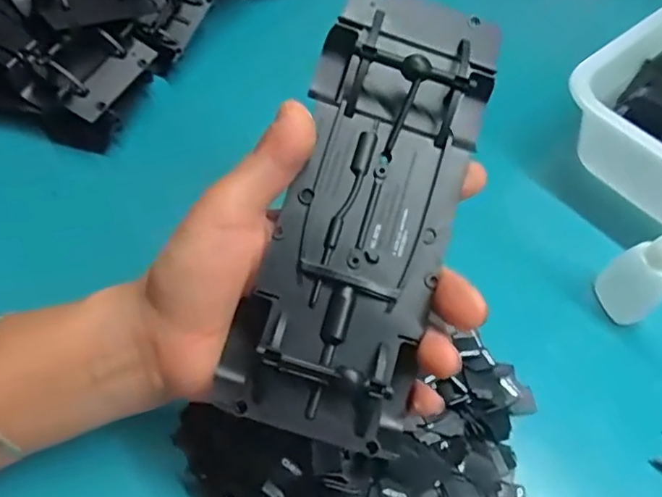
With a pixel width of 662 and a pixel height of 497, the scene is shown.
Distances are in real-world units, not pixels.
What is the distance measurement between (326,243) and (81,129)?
0.229m

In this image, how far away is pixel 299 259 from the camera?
0.224 m

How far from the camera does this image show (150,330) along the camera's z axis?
0.749ft

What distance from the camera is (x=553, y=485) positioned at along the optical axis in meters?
0.290

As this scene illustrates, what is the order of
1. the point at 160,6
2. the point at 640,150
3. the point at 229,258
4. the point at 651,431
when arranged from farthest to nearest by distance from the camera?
the point at 160,6
the point at 640,150
the point at 651,431
the point at 229,258

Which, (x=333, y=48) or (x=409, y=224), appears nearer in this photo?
(x=409, y=224)

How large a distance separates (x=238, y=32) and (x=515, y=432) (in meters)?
0.368

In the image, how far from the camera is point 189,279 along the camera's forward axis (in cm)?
22.1

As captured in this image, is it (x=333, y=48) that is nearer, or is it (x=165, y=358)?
(x=165, y=358)

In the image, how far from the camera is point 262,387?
216 millimetres

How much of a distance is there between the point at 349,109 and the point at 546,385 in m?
0.193

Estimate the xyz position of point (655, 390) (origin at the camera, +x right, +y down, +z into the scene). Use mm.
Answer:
(181, 79, 322)

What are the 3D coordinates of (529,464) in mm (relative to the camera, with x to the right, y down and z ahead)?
(101, 110, 294)

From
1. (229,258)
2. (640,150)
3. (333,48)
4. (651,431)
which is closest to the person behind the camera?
(229,258)

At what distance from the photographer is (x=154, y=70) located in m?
0.415

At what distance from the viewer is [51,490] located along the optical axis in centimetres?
27.2

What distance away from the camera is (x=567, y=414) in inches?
12.33

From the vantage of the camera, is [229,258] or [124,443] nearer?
[229,258]

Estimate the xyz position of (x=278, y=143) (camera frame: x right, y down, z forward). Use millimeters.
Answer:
(-20, -40, 216)

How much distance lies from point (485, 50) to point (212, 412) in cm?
21.6

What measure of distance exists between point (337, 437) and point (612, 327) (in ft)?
0.680

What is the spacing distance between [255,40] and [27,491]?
14.71 inches

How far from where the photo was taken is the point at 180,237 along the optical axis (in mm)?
218
